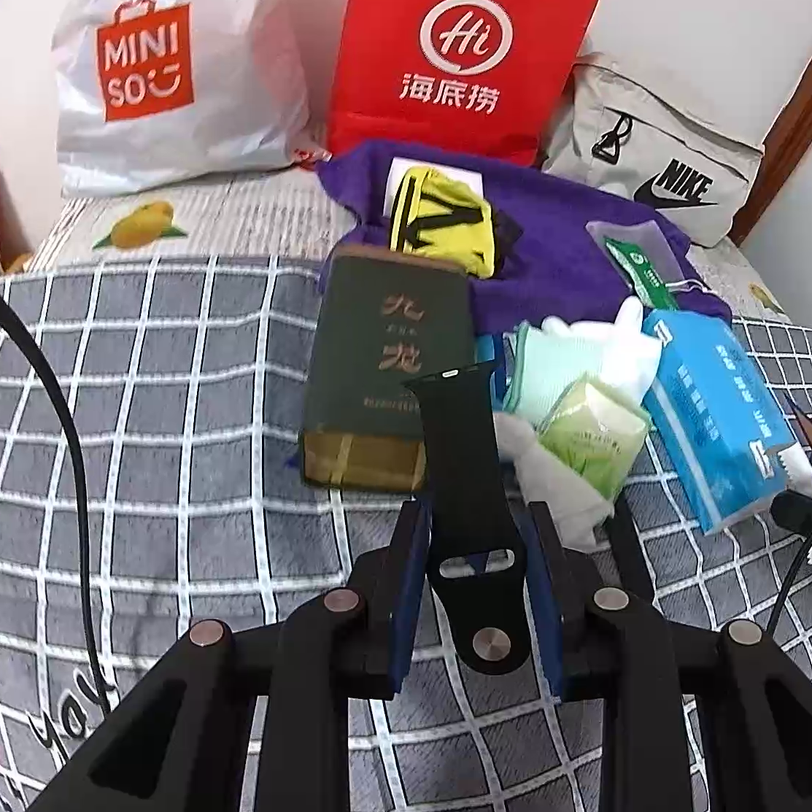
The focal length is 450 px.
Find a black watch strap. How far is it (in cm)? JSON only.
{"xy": [463, 449], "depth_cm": 12.2}
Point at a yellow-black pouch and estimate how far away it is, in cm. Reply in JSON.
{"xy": [441, 223], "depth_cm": 30.4}
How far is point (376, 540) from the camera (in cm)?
20.7
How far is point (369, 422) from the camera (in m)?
0.177
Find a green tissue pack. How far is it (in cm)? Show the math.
Pixel: (598, 435)
Opposite edges: (556, 403), (634, 463)
Size in the image = √((634 - 556)² + (463 - 403)²) = 98 px
True size ≈ 5.7 cm
Depth = focal length × true size / size in the image = 450 × 5.7 / 98 = 26.2 cm
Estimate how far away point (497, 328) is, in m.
0.308
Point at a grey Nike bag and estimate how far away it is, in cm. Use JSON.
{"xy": [664, 157], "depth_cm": 43.8}
